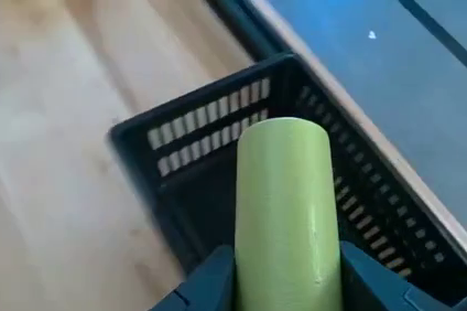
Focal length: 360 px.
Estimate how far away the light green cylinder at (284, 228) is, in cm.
10.1
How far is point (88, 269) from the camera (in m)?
0.197
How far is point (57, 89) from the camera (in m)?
0.240
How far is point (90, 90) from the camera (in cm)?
24.2
